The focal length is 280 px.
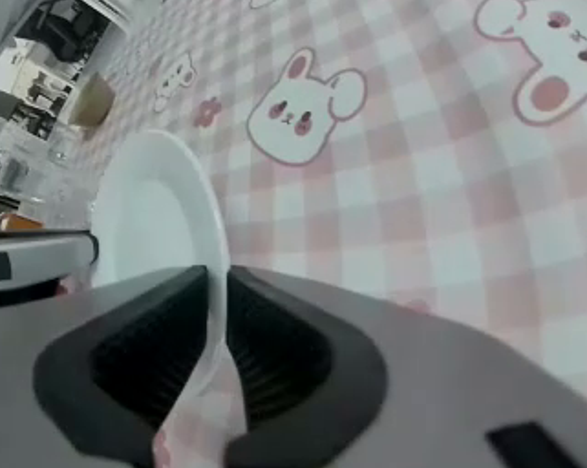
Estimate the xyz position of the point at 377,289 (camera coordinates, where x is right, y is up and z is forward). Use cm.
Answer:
(3.8, -2.6, 13.3)

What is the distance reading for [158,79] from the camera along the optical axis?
0.303 meters

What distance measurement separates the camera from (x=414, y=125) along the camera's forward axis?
0.435 ft

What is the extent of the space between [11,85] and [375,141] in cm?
424.1

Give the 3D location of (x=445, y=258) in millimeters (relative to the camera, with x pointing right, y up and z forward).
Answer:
(64, -13, 120)

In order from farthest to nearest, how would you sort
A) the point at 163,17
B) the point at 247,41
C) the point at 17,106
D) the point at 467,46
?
the point at 17,106 → the point at 163,17 → the point at 247,41 → the point at 467,46

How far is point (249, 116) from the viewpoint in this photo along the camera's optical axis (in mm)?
195

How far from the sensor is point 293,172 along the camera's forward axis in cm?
16.6

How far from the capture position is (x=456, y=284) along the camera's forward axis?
11.7 centimetres

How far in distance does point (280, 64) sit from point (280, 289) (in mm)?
172

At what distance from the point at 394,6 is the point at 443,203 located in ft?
0.436

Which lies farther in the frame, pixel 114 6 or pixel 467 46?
pixel 114 6

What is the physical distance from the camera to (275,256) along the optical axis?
16.3 centimetres

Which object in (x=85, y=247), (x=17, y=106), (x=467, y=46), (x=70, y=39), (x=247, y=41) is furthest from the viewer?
(x=70, y=39)

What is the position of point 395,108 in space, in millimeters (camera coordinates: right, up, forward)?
(58, 63, 138)

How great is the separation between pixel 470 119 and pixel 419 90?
3.1 centimetres

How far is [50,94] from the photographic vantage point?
2338 mm

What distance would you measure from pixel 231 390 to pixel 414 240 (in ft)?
0.413

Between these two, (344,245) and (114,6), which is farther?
(114,6)

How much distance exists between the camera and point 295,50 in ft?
0.597

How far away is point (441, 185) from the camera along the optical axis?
4.87 inches

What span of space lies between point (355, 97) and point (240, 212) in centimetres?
10.3
